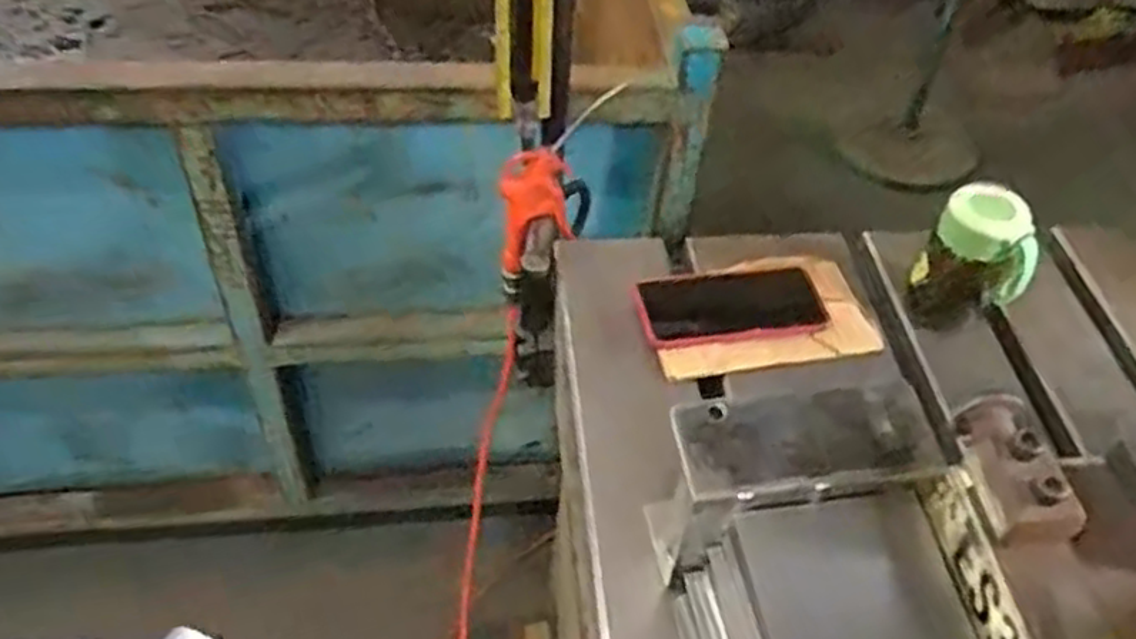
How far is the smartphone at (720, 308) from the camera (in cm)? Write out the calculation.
Edges: (639, 318), (819, 295)
Physical size across the line of sight ~ 16.1 cm
Size in the image = sqrt((819 - 639)**2 + (318 - 295)**2) = 181 px
Focal length ~ 930 px
Distance from the camera = focal length * physical size / size in the image = 930 * 16.1 / 181 = 82.7 cm
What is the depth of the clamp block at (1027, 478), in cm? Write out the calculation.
Edges: (978, 396), (1048, 541)
Physical size across the line of sight ~ 9.6 cm
Size in the image = sqrt((1048 - 978)**2 + (541 - 396)**2) = 161 px
Distance from the camera = focal length * physical size / size in the image = 930 * 9.6 / 161 = 55.5 cm
